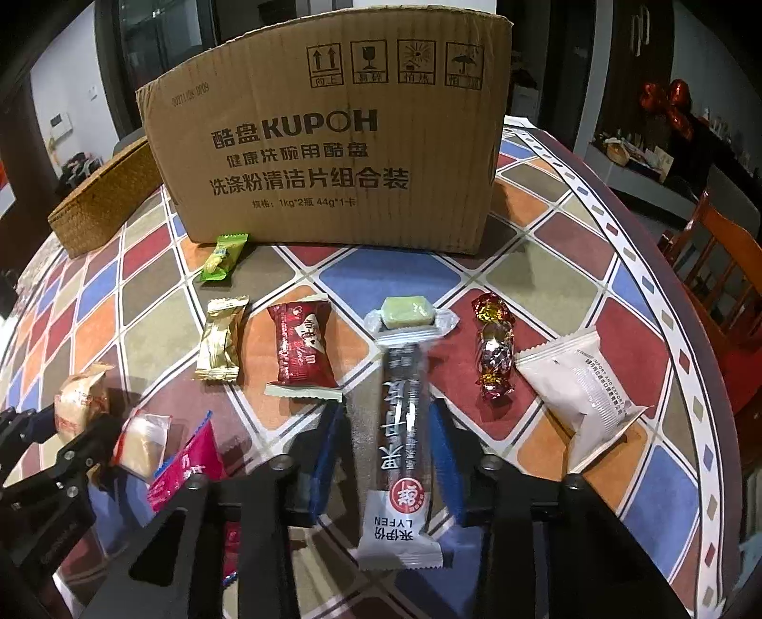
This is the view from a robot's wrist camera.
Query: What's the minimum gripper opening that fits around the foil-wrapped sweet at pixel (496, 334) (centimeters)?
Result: 2
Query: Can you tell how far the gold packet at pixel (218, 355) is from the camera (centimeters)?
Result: 14
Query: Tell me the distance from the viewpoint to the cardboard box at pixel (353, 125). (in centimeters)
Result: 12
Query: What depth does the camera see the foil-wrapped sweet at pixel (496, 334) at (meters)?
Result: 0.13
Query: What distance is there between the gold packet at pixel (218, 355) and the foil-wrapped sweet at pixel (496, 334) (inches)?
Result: 6
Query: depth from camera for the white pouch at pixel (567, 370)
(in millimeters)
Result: 115
